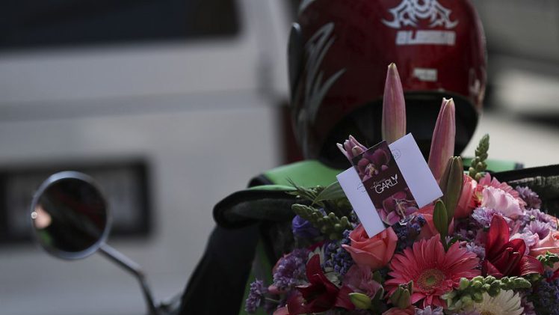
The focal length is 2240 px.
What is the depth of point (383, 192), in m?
2.376
